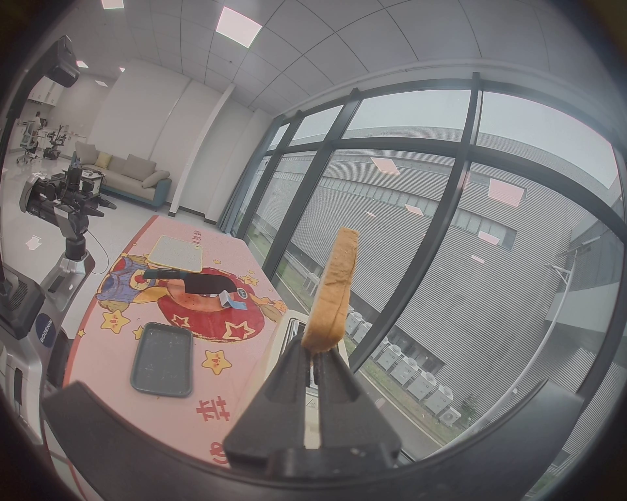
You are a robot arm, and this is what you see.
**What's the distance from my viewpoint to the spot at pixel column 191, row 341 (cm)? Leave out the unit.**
29.0

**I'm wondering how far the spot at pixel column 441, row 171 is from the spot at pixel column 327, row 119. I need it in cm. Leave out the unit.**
187.3

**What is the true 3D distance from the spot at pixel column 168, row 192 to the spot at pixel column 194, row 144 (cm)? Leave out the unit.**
113.9

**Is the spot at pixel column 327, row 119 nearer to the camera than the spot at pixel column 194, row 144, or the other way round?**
spot at pixel column 327, row 119

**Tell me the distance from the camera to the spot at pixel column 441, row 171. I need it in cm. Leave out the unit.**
92.8

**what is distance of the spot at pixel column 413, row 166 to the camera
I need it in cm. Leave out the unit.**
109.4

